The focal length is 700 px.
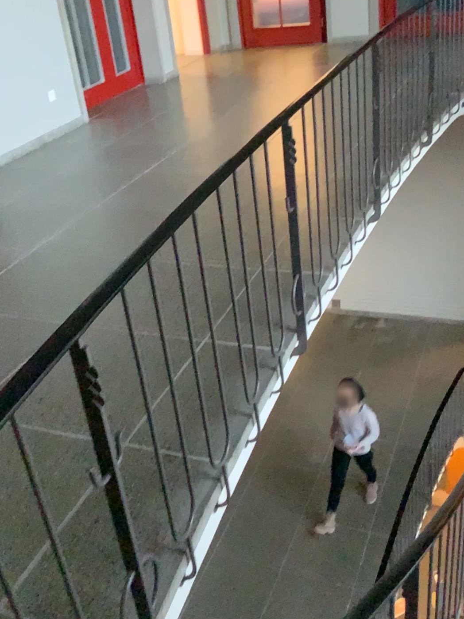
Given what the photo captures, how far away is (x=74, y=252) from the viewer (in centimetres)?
388

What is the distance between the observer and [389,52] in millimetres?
3902

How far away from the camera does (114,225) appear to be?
4130 millimetres

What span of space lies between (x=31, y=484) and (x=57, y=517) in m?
0.17

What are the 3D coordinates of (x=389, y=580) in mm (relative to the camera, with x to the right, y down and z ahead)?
(410, 705, 1866)

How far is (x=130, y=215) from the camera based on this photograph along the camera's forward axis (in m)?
4.23

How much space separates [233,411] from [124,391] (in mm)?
399

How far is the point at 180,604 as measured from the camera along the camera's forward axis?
2030 mm

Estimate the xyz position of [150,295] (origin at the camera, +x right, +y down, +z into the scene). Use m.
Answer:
(-0.21, -0.04, 1.83)

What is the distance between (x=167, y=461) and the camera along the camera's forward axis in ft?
7.49

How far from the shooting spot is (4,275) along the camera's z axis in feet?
12.2

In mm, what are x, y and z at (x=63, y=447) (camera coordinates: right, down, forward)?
(-577, 476, 2437)

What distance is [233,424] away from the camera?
2.49m

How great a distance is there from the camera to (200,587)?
218 cm
